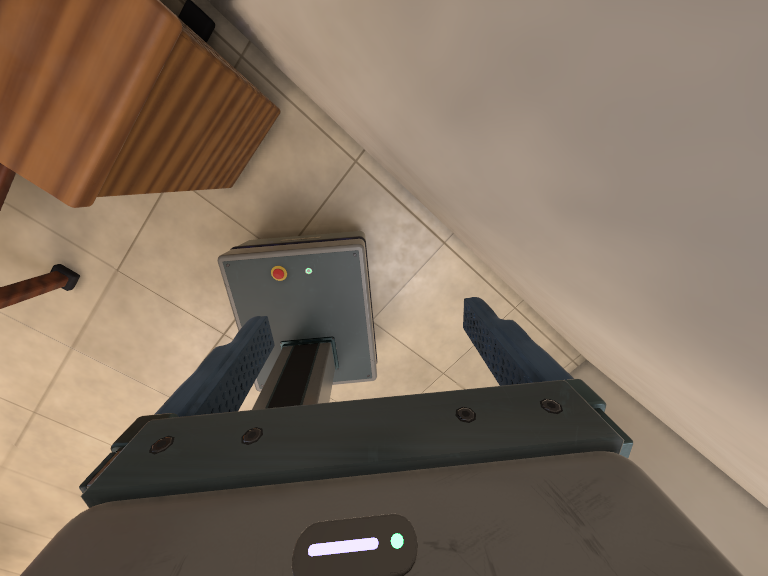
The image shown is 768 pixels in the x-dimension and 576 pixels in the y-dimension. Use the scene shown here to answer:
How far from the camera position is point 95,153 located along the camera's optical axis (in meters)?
0.429

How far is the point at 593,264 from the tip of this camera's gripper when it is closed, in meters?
0.188

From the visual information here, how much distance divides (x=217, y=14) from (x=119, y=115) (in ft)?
2.272

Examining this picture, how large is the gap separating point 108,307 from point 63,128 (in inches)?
39.83

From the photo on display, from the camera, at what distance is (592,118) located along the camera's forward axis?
0.100 meters

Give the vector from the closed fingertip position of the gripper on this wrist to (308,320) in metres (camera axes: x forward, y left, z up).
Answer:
(0.754, 0.238, -0.087)

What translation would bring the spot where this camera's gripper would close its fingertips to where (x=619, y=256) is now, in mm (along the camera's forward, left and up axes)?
(13, -156, 39)

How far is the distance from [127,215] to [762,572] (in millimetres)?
2135

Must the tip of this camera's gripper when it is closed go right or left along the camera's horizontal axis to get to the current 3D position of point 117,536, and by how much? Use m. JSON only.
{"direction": "left", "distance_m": 0.036}

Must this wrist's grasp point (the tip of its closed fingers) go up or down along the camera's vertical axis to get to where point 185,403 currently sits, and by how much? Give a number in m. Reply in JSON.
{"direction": "down", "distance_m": 0.019}

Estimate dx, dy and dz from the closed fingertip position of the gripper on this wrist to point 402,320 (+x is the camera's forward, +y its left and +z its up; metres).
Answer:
(1.069, -0.090, -0.123)

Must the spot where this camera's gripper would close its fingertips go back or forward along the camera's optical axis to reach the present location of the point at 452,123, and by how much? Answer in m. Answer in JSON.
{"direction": "forward", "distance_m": 0.038}

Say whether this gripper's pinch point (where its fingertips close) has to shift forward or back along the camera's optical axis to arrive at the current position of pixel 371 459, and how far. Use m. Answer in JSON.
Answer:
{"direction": "back", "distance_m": 0.105}

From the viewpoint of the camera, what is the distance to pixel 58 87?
397 mm

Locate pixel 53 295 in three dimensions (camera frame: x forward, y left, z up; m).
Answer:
(1.102, 1.300, -0.030)

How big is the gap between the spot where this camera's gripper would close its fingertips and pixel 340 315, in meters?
0.769

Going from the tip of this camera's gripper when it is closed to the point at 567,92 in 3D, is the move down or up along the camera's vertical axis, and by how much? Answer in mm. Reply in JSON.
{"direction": "up", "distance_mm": 89}

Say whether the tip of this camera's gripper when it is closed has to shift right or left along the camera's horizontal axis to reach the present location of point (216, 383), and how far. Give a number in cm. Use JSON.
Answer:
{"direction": "left", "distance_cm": 5.4}

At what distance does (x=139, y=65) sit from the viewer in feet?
1.292

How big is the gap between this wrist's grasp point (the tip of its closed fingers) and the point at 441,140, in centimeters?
18.6
